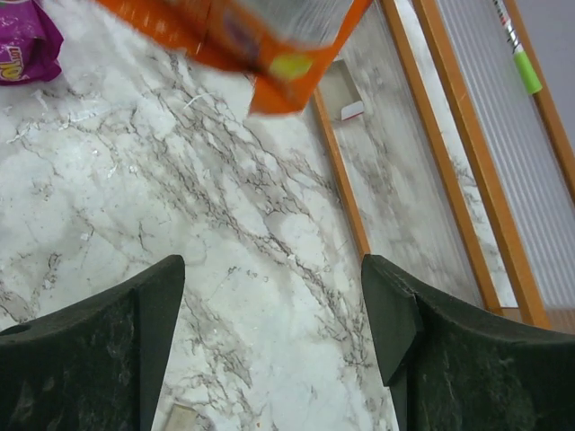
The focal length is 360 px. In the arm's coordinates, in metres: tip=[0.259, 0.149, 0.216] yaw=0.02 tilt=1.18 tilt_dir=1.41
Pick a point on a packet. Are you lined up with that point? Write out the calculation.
Packet: pixel (284, 40)
Where the gripper would land if lowered straight down: (191, 289)
Error right in the image ≈ -0.013 m (measured parallel to the ground, though from here the point appears right of the landing spot)
Error up in the image ≈ 0.071 m
Image right, in the arm's axes = (cos(yaw), sin(yaw)) = (cos(0.02), sin(0.02)) = (1.000, 0.020)
Image up, in the arm's axes = (-sin(yaw), cos(yaw)) = (-0.020, 1.000)
Move = error right * image right + error up * image up = -0.013 * (1.000, 0.020) + 0.071 * (-0.020, 1.000) = (-0.014, 0.071) m
New position = tip + move = (0.259, 0.149) + (-0.014, 0.071) = (0.245, 0.220) m
Length of the move = sqrt((-0.014)^2 + 0.071^2) = 0.072 m
Lined up (within 0.02 m)? 0.072 >= 0.02, so no
